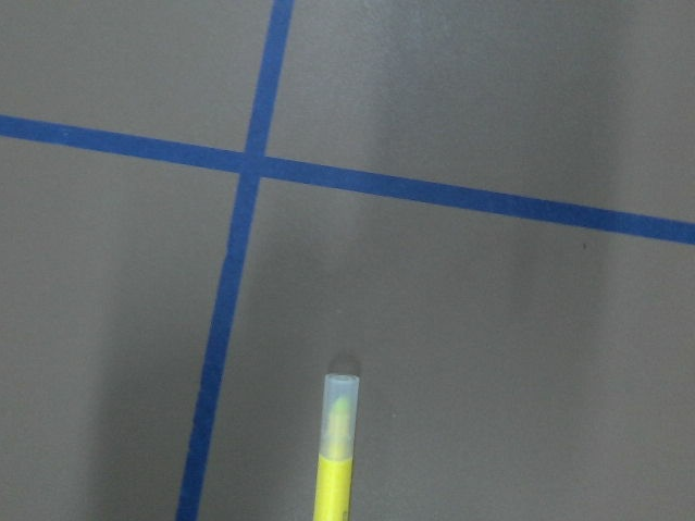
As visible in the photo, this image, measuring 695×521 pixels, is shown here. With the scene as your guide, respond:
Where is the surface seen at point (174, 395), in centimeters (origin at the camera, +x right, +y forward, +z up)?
(-8.2, 23.9, -6.4)

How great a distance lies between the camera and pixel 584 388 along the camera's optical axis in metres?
0.233

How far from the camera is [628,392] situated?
9.16 inches

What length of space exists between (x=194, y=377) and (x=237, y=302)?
41mm

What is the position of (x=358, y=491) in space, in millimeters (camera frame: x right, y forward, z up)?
(5, 235, -108)

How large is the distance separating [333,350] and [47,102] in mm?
185

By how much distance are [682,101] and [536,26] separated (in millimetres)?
77

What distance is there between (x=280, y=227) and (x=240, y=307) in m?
0.042

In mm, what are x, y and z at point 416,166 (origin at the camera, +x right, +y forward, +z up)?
(32, 238, 44)

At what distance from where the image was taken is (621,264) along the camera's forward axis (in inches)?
9.21

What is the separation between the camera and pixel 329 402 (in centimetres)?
23.0

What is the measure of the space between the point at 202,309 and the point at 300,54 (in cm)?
13.1

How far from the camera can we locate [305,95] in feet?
0.788

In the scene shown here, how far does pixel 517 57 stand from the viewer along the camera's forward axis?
0.237 m

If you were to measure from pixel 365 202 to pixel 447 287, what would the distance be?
0.056 meters

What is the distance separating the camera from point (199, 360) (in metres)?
0.239

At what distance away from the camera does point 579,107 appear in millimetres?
236

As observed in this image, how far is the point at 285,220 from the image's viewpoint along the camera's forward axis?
23.9 cm
